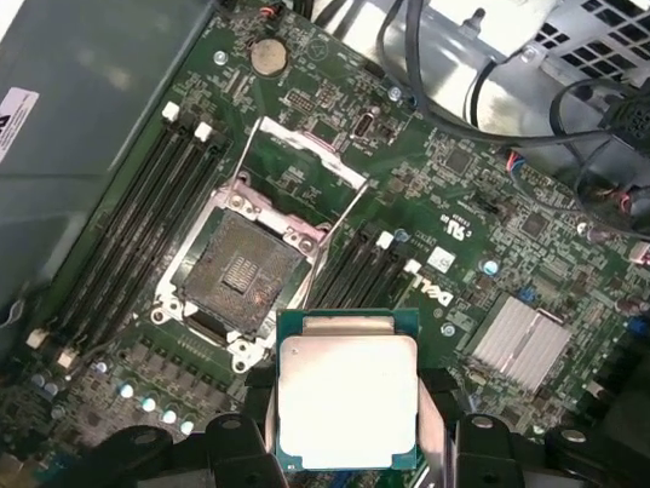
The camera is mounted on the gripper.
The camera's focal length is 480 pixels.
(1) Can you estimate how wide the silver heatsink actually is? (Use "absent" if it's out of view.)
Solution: about 4.7 cm
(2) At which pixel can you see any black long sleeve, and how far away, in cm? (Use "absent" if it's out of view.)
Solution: absent
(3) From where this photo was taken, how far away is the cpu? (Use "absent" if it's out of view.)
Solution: about 14.4 cm
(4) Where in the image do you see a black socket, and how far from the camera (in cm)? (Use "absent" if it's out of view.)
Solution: <237, 265>, 27.9 cm
